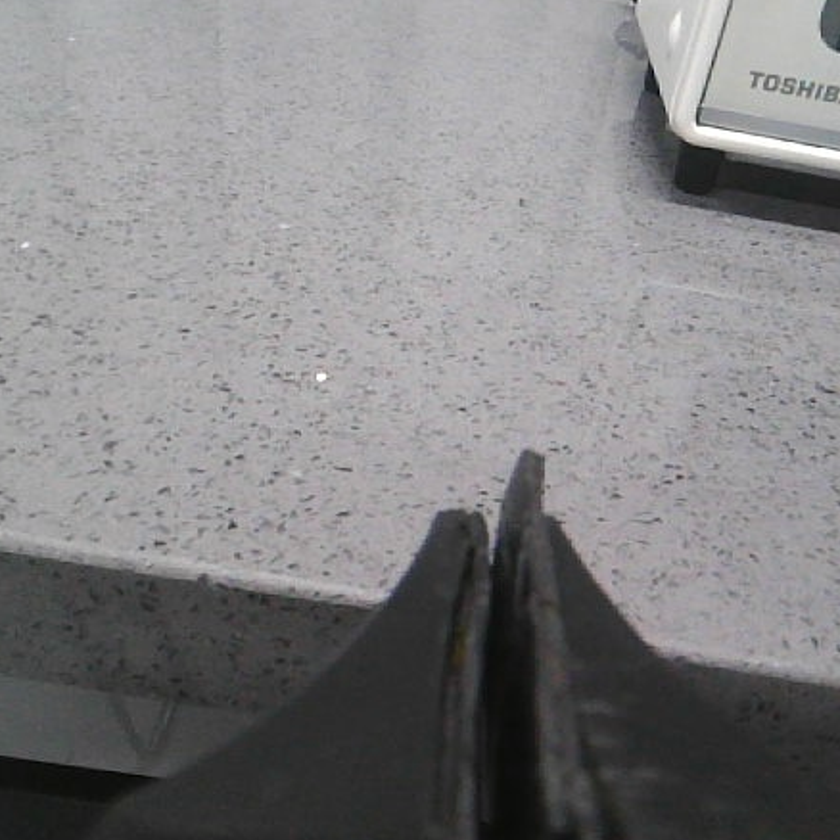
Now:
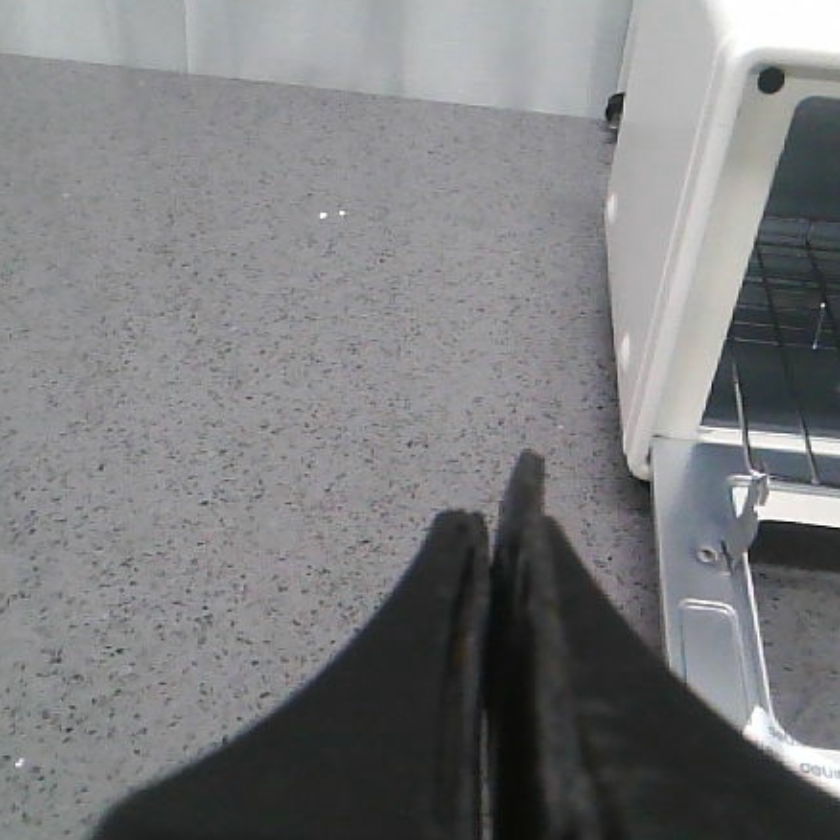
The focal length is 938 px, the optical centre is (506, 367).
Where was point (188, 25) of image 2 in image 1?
out of view
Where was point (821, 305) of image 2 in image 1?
out of view
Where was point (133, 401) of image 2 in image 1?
[155, 73]
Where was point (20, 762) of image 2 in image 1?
[26, 251]
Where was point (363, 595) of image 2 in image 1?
[397, 210]
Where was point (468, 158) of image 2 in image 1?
[492, 3]
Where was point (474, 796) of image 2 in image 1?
on the gripper
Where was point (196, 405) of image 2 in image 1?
[220, 85]
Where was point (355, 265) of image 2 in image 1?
[382, 39]
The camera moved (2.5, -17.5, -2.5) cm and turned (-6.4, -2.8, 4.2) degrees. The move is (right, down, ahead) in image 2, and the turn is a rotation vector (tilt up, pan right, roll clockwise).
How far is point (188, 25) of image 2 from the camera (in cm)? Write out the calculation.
Match in image 1: out of view, so can't triangulate
Depth ≈ 67.7 cm
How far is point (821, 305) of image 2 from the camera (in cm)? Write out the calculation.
Match in image 1: out of view, so can't triangulate
Depth ≈ 47.1 cm
